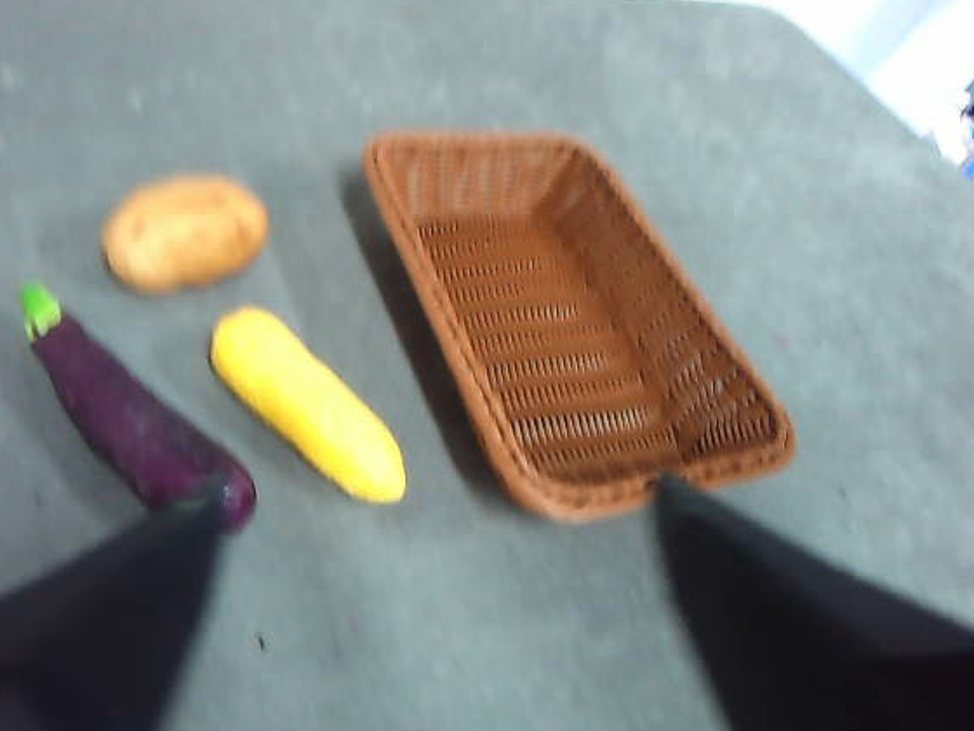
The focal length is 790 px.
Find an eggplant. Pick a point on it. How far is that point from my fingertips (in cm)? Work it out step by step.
Where the fingertips would meet: at (440, 501), depth ≈ 13.3 cm
Eggplant: at (134, 418), depth ≈ 37.0 cm
Forward = object depth - fingertip depth = 37.0 - 13.3 = 23.7 cm
Right of the fingertips ≈ -14.3 cm
Down from the fingertips ≈ 0.9 cm
Total distance = √(forward² + right² + down²) = √(23.7² + (-14.3)² + 0.9²) = 27.7 cm
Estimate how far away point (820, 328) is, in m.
0.635
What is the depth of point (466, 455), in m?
0.456
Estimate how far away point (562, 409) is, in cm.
49.0
